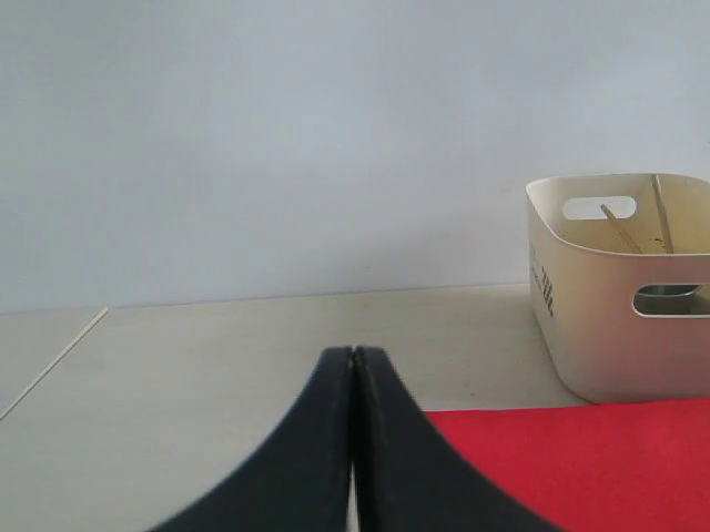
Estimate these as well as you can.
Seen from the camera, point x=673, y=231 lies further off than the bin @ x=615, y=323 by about 16.1 centimeters.
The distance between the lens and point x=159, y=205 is 63.3 centimeters.
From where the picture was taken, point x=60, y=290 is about 67.7 centimeters away.
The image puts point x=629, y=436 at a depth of 38.8 centimeters.
